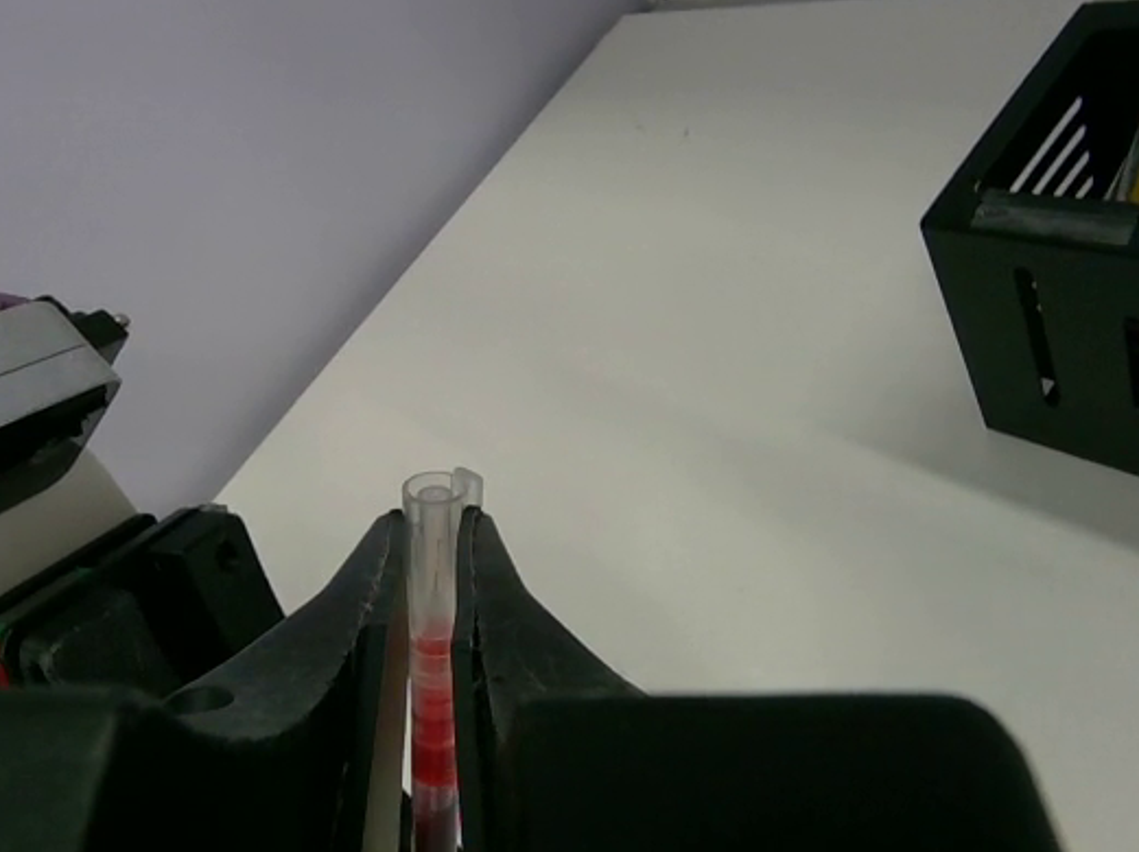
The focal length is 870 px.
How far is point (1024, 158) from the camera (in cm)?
29.2
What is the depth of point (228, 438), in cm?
72.6
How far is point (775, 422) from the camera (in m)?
0.433
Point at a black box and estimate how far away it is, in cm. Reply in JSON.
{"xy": [1048, 267], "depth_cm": 26.7}
